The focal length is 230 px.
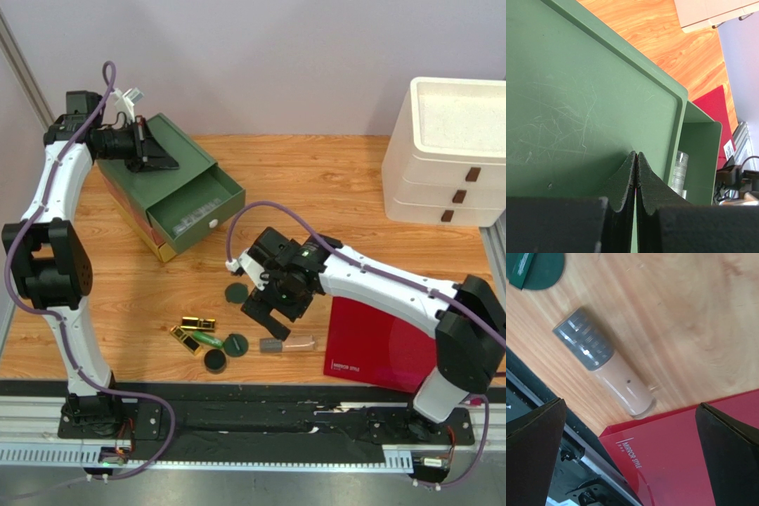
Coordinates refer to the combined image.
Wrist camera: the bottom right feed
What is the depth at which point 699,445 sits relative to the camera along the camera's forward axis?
286 millimetres

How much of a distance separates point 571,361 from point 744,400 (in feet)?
0.612

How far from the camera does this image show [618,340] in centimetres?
20.9

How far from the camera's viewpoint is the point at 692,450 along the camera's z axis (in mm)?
290

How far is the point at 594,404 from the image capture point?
0.839 feet

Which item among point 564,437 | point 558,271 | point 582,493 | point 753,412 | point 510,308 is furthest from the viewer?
point 582,493

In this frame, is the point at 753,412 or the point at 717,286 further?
the point at 753,412

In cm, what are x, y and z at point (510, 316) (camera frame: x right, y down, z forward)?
(-10.8, -5.6, 19.8)

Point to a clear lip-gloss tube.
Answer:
(607, 366)

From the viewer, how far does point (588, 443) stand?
306 mm

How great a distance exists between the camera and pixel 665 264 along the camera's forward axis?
171 millimetres

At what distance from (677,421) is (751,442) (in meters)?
0.185

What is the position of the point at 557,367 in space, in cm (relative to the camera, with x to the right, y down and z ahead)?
(-7.6, -1.2, 22.8)

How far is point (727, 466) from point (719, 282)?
0.466 ft

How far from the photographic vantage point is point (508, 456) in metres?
0.080

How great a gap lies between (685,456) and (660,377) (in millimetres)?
130

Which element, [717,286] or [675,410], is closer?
[717,286]

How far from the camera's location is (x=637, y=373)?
0.752 feet
